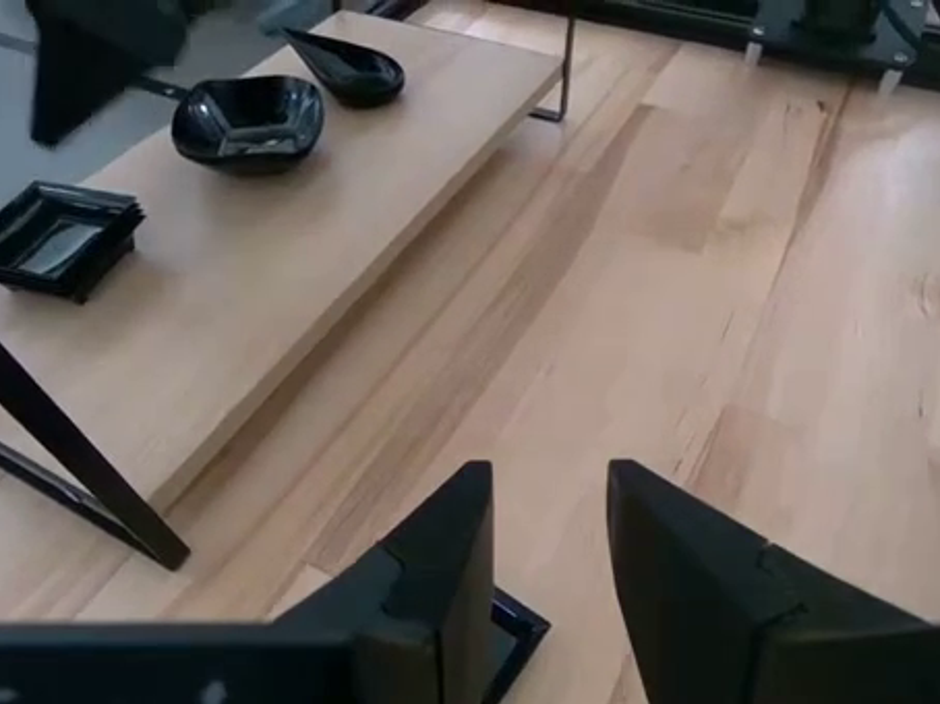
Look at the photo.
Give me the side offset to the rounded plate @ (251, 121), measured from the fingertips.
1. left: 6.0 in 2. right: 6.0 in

1

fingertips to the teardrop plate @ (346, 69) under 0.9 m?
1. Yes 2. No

1

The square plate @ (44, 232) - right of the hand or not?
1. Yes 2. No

2

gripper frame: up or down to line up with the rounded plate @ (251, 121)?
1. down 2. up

2

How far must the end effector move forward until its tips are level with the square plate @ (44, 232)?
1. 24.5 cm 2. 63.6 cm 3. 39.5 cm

1

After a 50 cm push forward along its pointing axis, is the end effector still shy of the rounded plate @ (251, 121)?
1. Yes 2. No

2

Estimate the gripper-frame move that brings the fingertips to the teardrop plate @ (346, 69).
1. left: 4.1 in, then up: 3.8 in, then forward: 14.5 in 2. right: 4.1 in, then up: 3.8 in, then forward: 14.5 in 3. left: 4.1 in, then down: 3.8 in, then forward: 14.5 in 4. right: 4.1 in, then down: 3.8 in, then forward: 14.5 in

1

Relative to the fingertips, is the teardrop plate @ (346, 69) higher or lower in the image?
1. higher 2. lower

1

